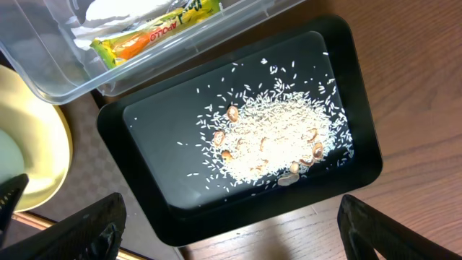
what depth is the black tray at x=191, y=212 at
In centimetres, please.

Roughly 31.5 cm.

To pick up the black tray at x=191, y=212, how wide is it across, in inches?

Around 7.6 in, I'd say.

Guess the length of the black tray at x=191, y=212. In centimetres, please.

Looks like 27.1 cm.

